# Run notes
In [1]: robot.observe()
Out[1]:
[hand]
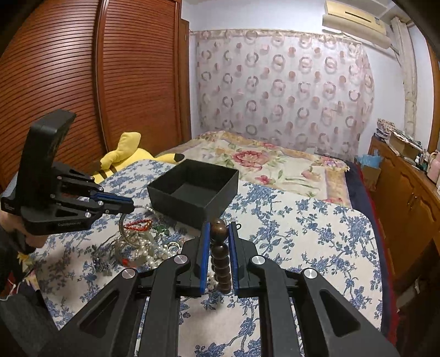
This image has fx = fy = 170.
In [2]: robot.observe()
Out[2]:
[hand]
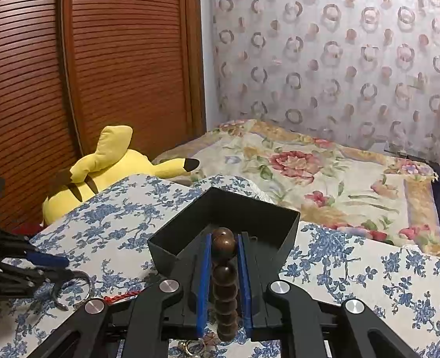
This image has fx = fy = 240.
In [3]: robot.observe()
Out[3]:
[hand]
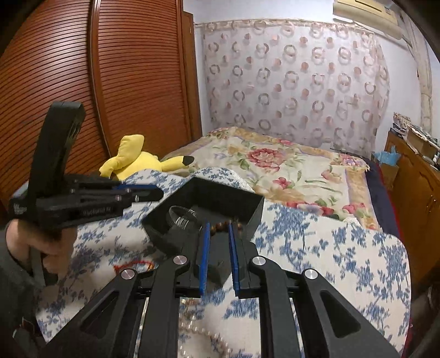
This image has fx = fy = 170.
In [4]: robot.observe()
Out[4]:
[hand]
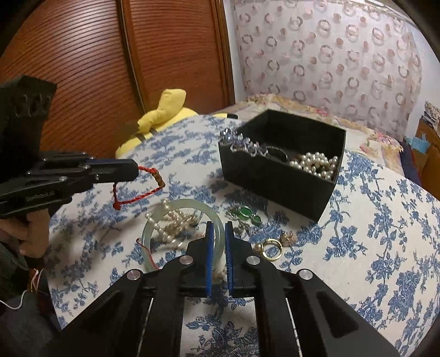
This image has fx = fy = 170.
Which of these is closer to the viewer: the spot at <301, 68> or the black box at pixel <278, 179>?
the black box at pixel <278, 179>
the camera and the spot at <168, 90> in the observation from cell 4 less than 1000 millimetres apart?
yes
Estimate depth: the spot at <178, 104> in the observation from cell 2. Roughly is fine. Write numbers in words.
one thousand three hundred twenty-one millimetres
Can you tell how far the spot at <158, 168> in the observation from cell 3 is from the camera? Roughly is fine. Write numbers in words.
seven hundred one millimetres
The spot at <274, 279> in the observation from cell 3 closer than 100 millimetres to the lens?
yes
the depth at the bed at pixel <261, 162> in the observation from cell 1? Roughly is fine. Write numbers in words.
one thousand one hundred forty-three millimetres
